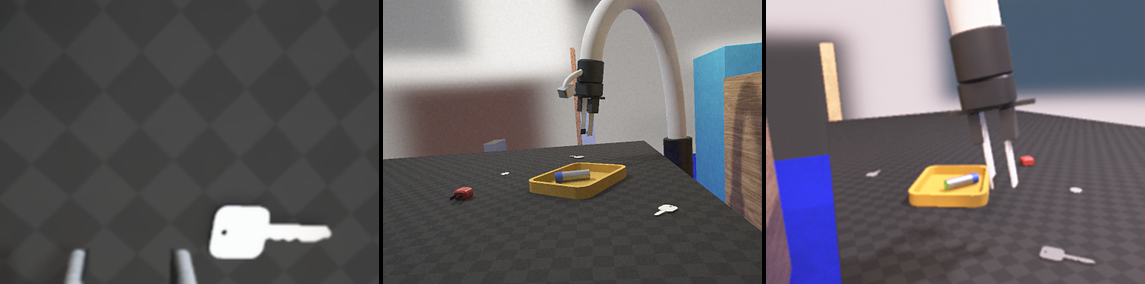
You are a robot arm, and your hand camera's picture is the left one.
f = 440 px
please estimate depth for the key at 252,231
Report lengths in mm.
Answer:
Estimated at 205 millimetres.
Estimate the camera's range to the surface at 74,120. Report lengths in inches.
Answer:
Close to 6.8 inches.
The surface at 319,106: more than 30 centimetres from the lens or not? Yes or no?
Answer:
No
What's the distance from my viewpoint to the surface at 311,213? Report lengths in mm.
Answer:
Its depth is about 216 millimetres.
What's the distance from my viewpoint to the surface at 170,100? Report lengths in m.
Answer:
It's about 0.182 metres away.
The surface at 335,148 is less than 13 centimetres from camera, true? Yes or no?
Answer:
No
